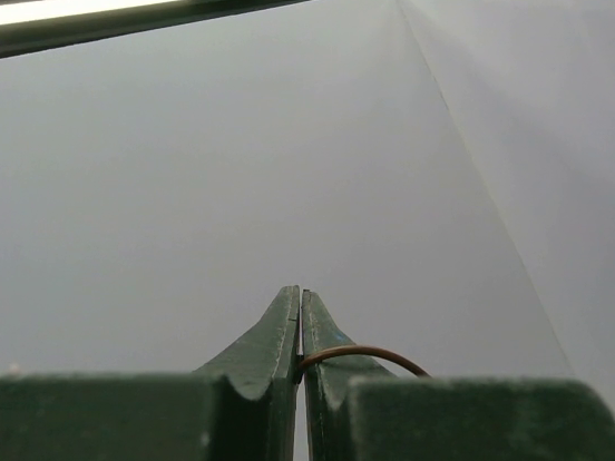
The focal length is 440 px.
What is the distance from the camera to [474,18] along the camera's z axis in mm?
684

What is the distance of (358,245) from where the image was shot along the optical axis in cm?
66.0

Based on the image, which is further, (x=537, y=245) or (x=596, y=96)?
(x=537, y=245)

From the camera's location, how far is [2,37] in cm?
193.9

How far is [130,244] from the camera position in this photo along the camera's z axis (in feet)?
1.79

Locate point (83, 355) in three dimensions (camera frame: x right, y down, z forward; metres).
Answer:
(-0.259, 0.145, 0.495)

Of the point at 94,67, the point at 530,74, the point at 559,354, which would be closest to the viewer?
the point at 94,67

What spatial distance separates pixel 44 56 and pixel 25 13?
5.801 feet

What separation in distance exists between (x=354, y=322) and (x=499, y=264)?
300 mm

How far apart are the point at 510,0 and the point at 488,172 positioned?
26.4 centimetres

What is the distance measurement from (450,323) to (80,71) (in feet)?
2.11

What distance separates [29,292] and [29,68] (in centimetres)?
28.1

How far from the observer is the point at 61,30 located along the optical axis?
2073 mm

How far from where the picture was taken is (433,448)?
0.099ft

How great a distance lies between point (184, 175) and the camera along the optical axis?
59.0 cm

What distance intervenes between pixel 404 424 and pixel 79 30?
2.58m

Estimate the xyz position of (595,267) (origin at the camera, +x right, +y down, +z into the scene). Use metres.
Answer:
(0.443, 0.057, 0.665)

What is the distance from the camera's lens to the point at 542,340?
750 millimetres

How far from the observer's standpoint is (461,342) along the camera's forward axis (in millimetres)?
689

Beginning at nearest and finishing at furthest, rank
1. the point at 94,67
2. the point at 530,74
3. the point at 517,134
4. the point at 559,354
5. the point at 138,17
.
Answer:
1. the point at 94,67
2. the point at 530,74
3. the point at 517,134
4. the point at 559,354
5. the point at 138,17

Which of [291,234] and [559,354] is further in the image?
[559,354]

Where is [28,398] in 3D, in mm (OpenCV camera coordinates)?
(-21, 13, 32)

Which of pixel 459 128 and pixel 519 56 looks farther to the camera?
pixel 459 128
